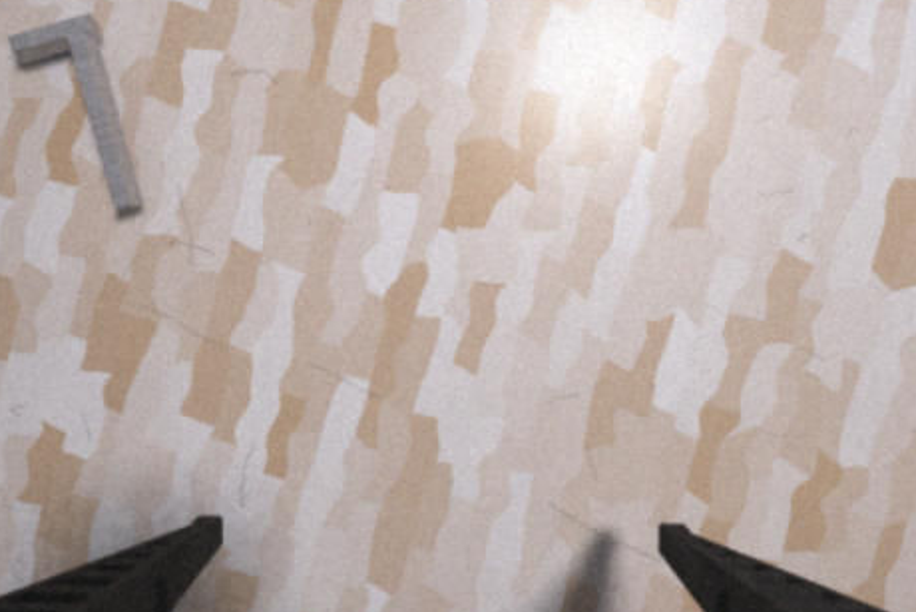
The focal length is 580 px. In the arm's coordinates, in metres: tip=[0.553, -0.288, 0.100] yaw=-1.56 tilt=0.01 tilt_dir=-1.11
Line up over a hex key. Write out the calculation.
Hex key: pixel (94, 96)
Going straight down, the gripper lands at: (437, 491)
Offset right in the image ≈ -0.097 m
Offset up in the image ≈ 0.114 m
Image right, in the arm's axes = (cos(yaw), sin(yaw)) = (cos(-1.56), sin(-1.56)) = (0.011, -1.000)
Image up, in the arm's axes = (-sin(yaw), cos(yaw)) = (1.000, 0.011)
Move = offset right · image right + offset up · image up = -0.097 · (0.011, -1.000) + 0.114 · (1.000, 0.011) = (0.113, 0.098) m
New position = tip + move = (0.553, -0.288) + (0.113, 0.098) = (0.666, -0.190) m
Distance to move = √(0.113² + 0.098²) = 0.150 m
Lined up to begin with (within 0.02 m)? 0.150 ≥ 0.02, so no
